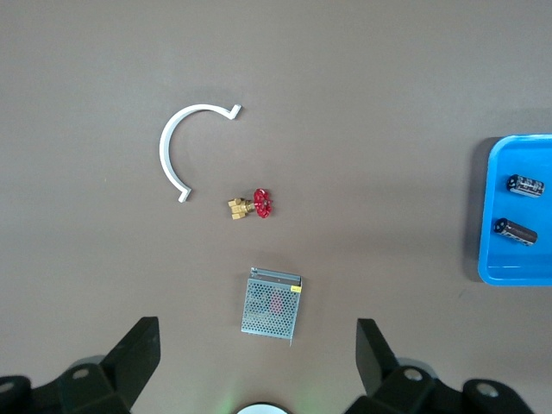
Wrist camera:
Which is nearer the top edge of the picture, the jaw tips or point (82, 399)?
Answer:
The jaw tips are closer to the top edge than point (82, 399).
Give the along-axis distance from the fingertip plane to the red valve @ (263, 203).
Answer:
41.2 cm or so.
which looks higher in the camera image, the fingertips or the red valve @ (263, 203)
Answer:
In the camera image, the red valve @ (263, 203) appears higher than the fingertips.
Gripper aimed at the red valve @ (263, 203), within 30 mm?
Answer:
No.
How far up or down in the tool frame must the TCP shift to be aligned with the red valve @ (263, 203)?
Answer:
The gripper should go 3.9 cm up.
